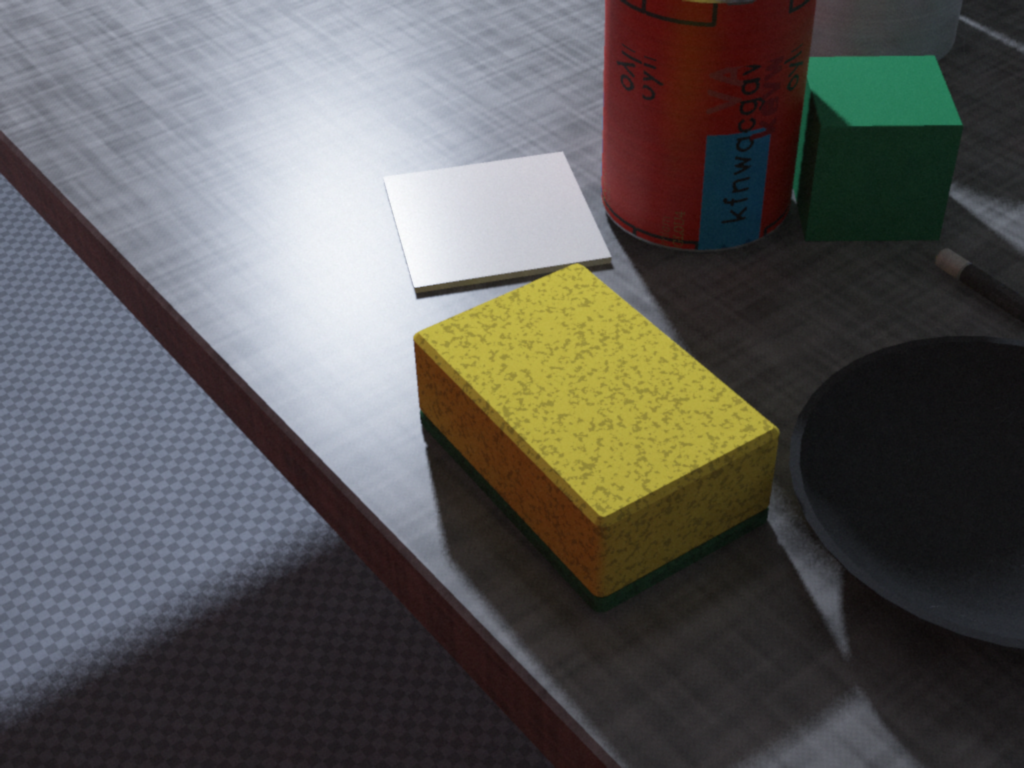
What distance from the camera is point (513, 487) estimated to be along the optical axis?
0.433 m

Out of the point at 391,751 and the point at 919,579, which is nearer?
the point at 919,579

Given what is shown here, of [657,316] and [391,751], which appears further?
[391,751]

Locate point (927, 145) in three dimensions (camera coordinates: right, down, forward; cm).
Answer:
(15.0, -8.6, 52.2)

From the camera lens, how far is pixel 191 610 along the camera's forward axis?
4.630 feet

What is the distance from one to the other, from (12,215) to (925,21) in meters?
1.546

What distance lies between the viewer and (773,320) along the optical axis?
0.517 metres

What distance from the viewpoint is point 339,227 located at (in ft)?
1.857

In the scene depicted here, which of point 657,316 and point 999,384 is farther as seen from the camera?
point 657,316

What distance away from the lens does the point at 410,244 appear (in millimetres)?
552

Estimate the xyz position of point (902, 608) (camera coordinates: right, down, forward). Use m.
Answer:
(0.104, 0.060, 0.386)

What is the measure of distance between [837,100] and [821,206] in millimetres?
39

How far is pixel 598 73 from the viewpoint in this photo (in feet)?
2.135

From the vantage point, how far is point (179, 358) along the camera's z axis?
1.791ft

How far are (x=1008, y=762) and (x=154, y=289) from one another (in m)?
0.336

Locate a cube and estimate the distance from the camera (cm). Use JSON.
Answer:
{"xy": [875, 149], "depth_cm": 52.4}

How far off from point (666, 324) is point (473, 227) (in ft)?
0.297

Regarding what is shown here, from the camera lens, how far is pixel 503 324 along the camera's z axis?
0.457 m
